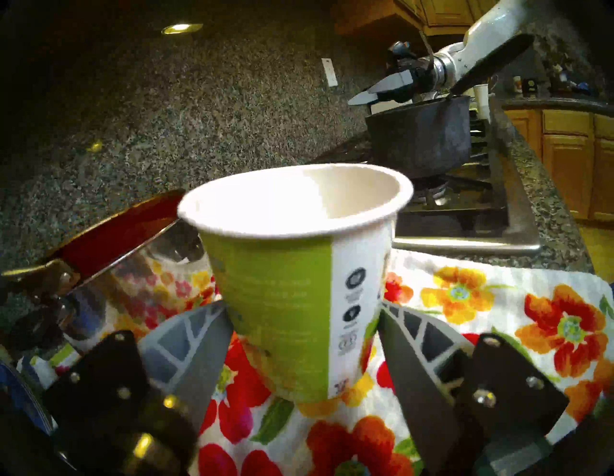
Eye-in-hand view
How far does the pot seen at (423, 139) extend at its longest?
(A) 133 millimetres
(B) 550 millimetres
(C) 1119 millimetres
(D) 270 millimetres
(A) 133 millimetres
is the pot seen at (423, 139) over 230 millimetres wide
(A) No
(B) Yes
(A) No
camera to the paper cup seen at (297, 240) distance pls
(A) 56 millimetres
(B) 89 millimetres
(C) 142 millimetres
(A) 56 millimetres
Find which of the pot seen at (423, 139) and the floral towel lies farther from the camera.
(A) the floral towel
(B) the pot
(B) the pot
